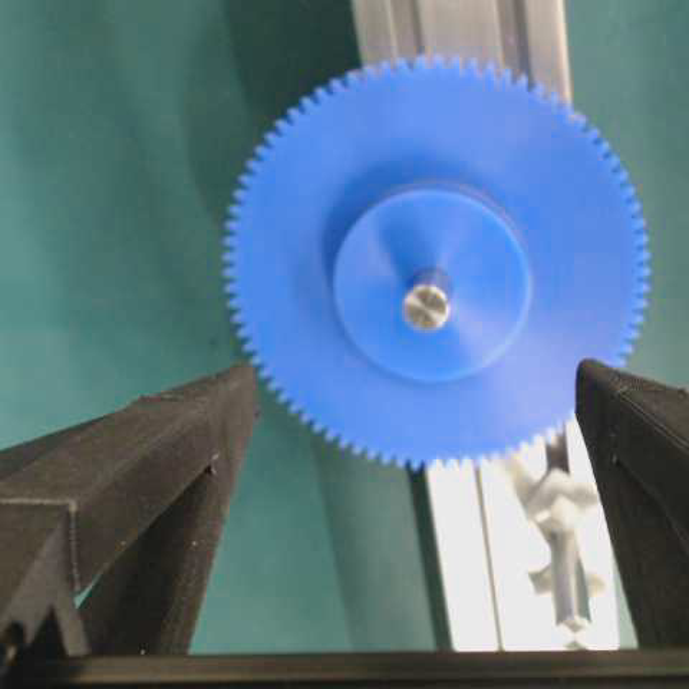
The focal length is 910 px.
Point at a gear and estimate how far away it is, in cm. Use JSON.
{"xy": [303, 273], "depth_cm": 24.6}
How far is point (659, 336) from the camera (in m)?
0.309
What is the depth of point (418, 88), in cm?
22.8
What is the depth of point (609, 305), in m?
0.244
